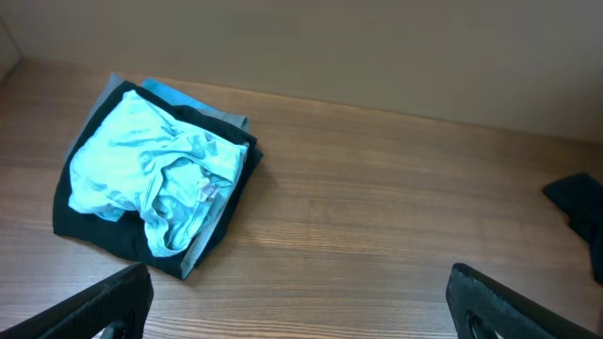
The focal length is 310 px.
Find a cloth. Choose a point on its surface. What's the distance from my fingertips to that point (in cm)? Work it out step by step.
Where the fingertips would meet: pixel (299, 278), depth ≈ 9.5 cm
Cloth: pixel (120, 236), depth ≈ 42.2 cm
Forward = object depth - fingertip depth = 42.2 - 9.5 = 32.7 cm
Right of the fingertips ≈ -25.2 cm
Down from the fingertips ≈ 5.8 cm
Straight-line distance = √(forward² + right² + down²) = √(32.7² + (-25.2)² + 5.8²) = 41.7 cm
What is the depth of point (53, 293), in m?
0.43
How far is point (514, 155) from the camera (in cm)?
78.8
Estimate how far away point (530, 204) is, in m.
0.71
